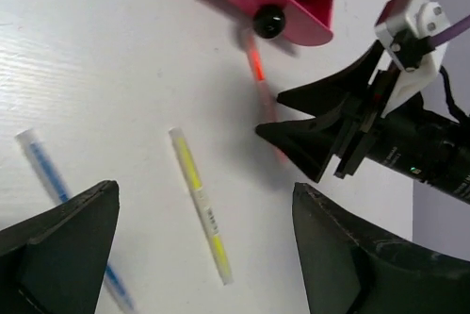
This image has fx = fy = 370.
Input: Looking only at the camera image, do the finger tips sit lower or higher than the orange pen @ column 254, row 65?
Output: In the camera image, the finger tips appear lower than the orange pen @ column 254, row 65.
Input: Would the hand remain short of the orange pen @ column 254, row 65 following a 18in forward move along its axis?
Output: no
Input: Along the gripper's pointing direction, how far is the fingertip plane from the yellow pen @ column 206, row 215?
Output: Something like 7.6cm.
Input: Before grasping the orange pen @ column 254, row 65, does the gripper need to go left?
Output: no
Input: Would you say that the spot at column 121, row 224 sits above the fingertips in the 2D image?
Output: No.
